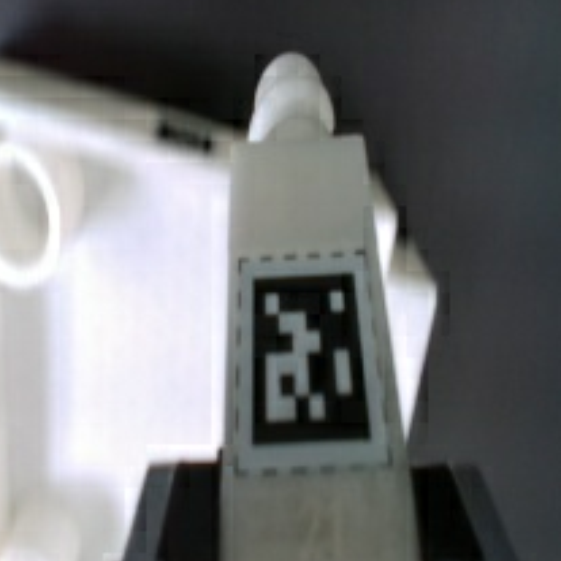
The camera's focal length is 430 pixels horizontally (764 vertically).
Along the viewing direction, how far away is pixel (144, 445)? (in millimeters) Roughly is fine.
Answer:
215 mm
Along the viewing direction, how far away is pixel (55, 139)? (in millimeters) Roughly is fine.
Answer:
153 mm
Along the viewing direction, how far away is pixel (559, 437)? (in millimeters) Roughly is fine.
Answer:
226 mm
